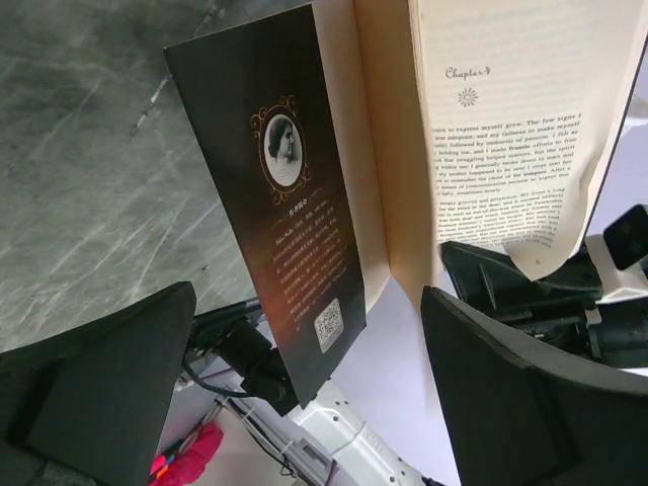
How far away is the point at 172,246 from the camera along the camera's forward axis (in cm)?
31.3

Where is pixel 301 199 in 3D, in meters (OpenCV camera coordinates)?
(-0.010, -0.022, 0.194)

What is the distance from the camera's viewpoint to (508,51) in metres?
0.180

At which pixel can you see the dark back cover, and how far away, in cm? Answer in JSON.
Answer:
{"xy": [294, 203], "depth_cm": 19.1}

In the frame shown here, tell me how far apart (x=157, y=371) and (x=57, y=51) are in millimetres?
128

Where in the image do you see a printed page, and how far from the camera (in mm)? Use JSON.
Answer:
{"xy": [506, 132], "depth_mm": 208}

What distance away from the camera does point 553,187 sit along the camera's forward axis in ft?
0.758

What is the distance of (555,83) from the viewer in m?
0.187

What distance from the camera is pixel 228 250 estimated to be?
16.03 inches

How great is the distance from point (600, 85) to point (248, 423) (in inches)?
34.50

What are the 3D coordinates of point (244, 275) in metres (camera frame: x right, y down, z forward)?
(-0.098, 0.038, 0.499)

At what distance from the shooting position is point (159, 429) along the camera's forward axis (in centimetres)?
11.9

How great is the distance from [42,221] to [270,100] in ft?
0.436

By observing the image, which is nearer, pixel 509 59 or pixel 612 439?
pixel 612 439

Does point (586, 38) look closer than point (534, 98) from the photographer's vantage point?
Yes

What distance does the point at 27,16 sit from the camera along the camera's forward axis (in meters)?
0.136

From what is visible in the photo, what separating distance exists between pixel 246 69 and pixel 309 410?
454mm

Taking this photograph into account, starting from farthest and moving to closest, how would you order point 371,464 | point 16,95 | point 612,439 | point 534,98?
1. point 371,464
2. point 534,98
3. point 16,95
4. point 612,439

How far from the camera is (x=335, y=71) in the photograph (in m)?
0.190
